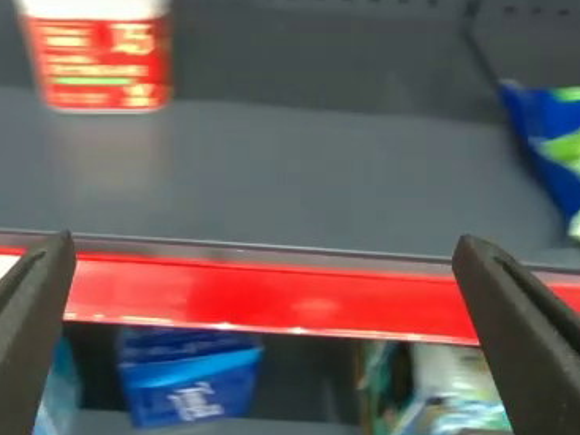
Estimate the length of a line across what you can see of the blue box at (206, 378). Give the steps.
Actual size ≈ 14.8 cm
Edges: (122, 378), (255, 378)
Size in the image = 255 − 122 = 133 px
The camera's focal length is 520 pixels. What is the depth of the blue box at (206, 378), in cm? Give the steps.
Distance from the camera = focal length × actual size ÷ size in the image = 520 × 14.8 ÷ 133 = 57.9 cm
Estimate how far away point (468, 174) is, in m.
0.330
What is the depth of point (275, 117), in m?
0.359
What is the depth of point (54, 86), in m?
0.336
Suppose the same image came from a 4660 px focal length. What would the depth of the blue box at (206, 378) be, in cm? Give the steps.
Distance from the camera = focal length × actual size ÷ size in the image = 4660 × 14.8 ÷ 133 = 518.6 cm
